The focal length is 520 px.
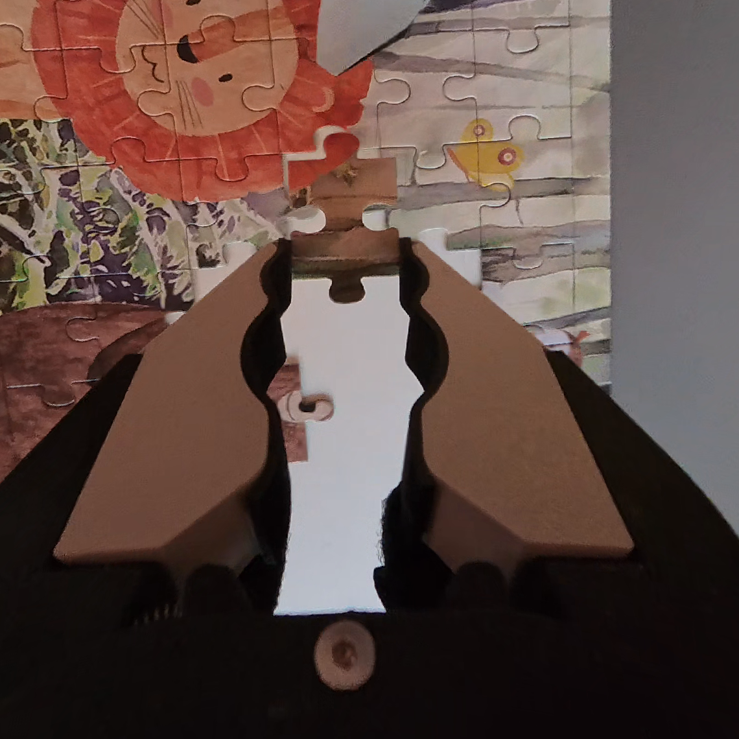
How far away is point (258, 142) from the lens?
15.3 centimetres

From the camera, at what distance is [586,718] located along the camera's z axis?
2.04 inches

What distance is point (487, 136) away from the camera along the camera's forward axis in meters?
0.16

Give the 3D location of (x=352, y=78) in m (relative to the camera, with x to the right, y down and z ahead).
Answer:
(-0.006, -0.091, 0.150)

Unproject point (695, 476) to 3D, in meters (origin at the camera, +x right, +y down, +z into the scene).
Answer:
(0.117, 0.036, 0.200)

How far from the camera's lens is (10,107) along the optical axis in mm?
143

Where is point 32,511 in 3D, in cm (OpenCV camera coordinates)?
(-4.4, 1.7, 7.0)

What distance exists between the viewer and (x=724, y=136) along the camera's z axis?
0.17 metres

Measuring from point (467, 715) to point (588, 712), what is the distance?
0.01m

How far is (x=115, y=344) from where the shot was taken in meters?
0.17

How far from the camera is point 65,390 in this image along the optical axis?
16.9cm

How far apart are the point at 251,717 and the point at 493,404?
5.3 centimetres

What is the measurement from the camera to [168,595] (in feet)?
0.23

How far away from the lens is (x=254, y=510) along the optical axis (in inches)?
2.88
